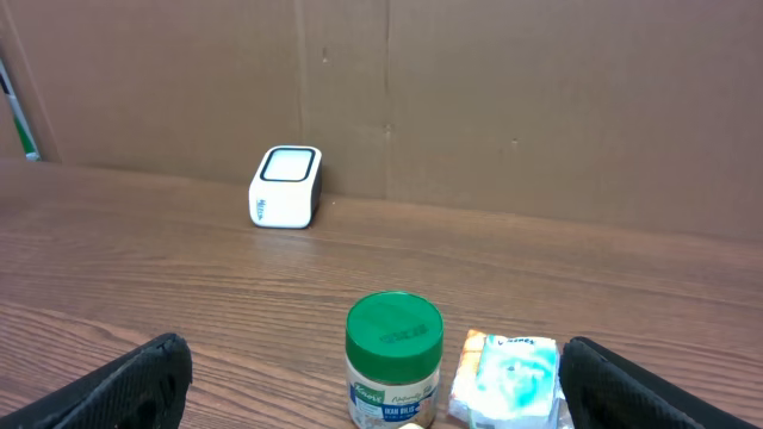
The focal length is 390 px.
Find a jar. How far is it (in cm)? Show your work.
Pixel: (394, 356)
Edge pixels: (346, 359), (440, 359)
Size in the image = 440 − 346 = 94 px
Actual size ≈ 6.1 cm
Distance = focal length × actual size ÷ size in the image = 390 × 6.1 ÷ 94 = 25.3 cm
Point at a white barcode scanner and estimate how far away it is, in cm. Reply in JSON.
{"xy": [286, 188], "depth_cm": 53.8}
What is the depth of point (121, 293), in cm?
41.5
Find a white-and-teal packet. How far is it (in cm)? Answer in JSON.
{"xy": [510, 380], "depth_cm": 25.0}
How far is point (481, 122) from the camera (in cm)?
56.4
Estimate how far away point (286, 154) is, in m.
0.597
